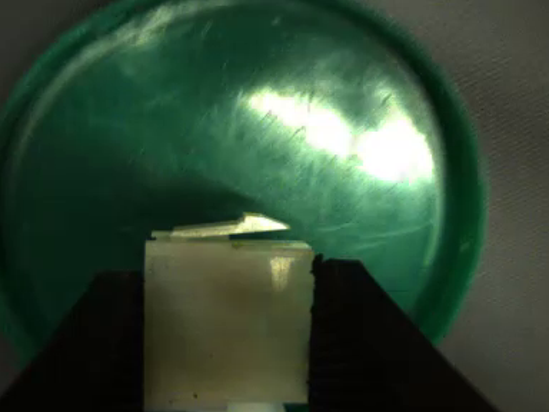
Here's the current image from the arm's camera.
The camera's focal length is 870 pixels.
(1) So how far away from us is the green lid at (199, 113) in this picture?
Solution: 159 millimeters
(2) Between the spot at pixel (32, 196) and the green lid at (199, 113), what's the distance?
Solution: 35 millimeters
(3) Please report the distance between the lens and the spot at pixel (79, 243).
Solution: 162 millimeters
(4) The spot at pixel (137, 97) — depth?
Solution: 156 millimeters
